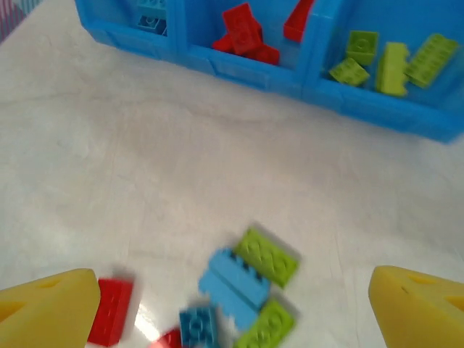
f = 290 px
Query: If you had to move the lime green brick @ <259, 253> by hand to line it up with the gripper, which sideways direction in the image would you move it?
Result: left
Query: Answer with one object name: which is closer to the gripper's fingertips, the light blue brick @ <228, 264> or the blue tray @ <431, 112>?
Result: light blue brick
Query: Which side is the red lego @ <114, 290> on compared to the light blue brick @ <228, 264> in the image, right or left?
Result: left
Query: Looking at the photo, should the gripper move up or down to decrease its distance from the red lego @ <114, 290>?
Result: down
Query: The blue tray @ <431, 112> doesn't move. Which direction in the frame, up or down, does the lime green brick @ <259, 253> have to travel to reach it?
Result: up
